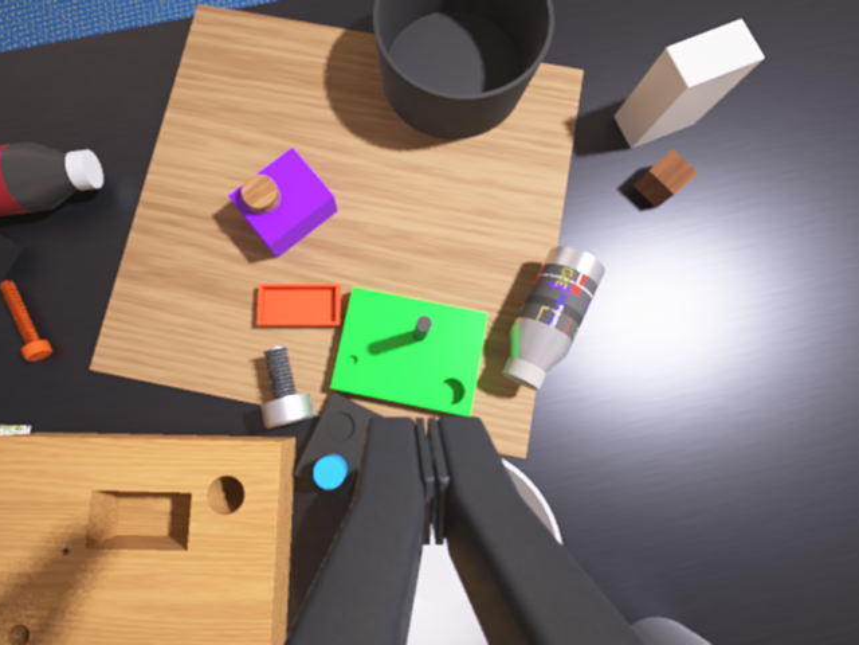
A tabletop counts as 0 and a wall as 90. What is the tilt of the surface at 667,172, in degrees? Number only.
0

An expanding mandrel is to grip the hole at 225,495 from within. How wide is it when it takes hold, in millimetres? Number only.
26

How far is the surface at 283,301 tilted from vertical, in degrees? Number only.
90

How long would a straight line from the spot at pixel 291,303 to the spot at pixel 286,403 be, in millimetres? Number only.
90

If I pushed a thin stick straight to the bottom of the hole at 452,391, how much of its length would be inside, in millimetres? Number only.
13

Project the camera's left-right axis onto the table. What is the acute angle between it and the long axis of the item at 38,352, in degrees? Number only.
59

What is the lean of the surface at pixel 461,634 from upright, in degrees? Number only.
42

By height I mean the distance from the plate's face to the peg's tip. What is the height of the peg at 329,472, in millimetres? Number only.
21

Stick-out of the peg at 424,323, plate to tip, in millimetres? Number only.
54

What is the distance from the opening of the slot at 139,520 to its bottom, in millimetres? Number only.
40

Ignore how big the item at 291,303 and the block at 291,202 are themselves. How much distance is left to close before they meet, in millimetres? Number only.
24

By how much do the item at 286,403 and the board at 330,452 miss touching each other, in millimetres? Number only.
6

